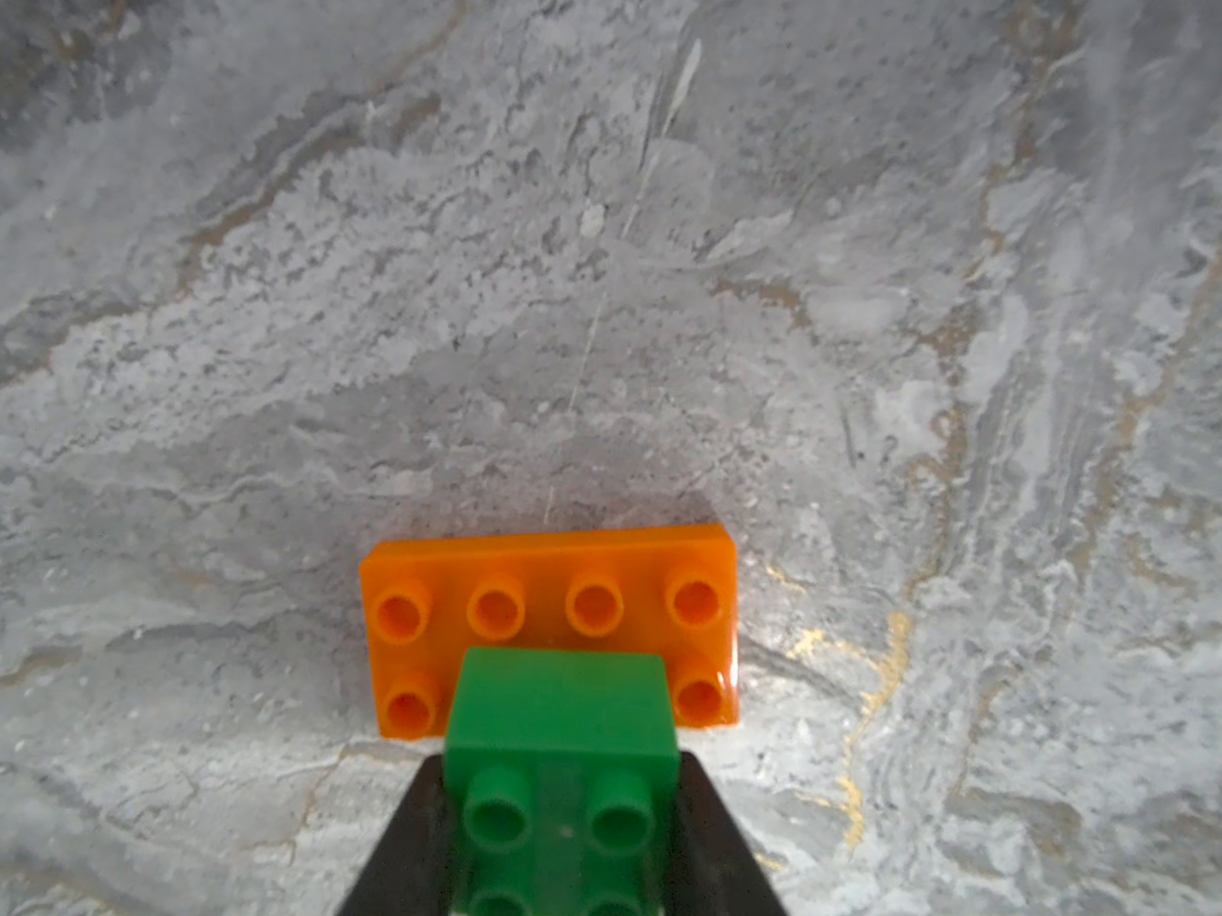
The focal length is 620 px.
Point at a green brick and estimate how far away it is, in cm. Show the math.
Location: (558, 736)
Endpoints: (447, 790), (671, 799)
Size in the image = √((671 − 447)² + (799 − 790)²) = 224 px
Actual size ≈ 2.9 cm
Distance from the camera = focal length × actual size / size in the image = 620 × 2.9 / 224 = 8.0 cm
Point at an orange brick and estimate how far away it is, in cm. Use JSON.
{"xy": [637, 591], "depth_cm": 10.0}
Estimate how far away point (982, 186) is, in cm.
10.0
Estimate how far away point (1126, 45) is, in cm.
9.7
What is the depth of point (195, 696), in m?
0.119
